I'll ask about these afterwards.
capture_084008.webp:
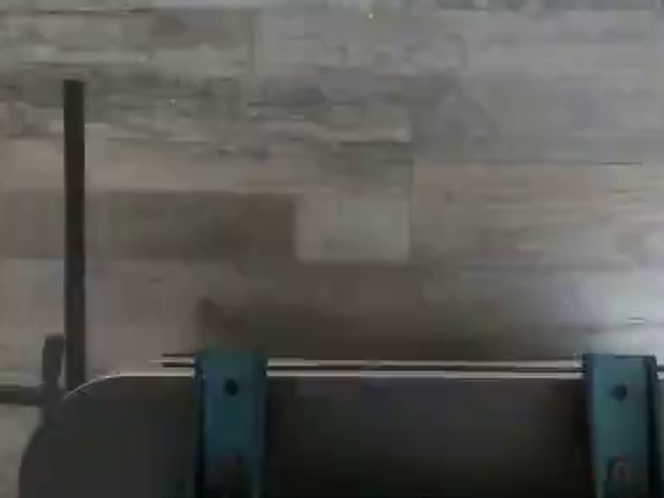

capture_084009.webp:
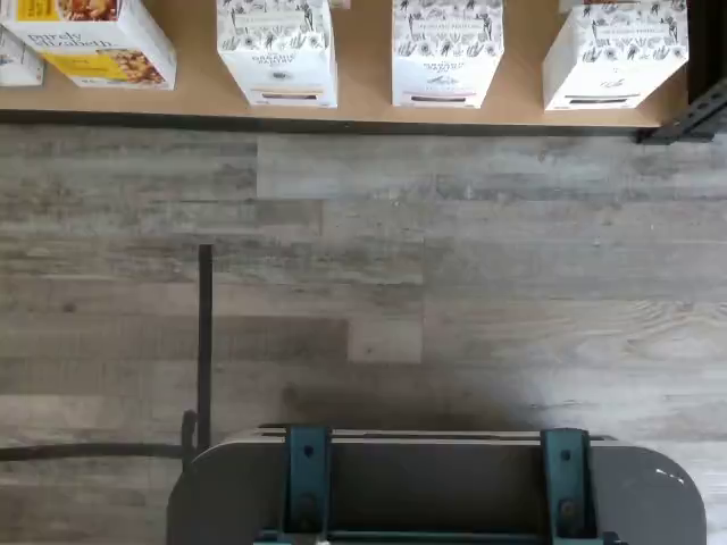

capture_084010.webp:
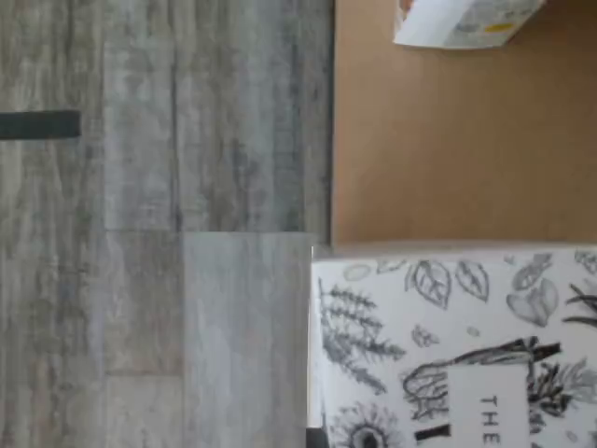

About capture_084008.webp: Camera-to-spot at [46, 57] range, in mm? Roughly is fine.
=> It's about 1000 mm away.
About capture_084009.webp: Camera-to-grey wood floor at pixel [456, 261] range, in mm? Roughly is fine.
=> Somewhere near 983 mm.
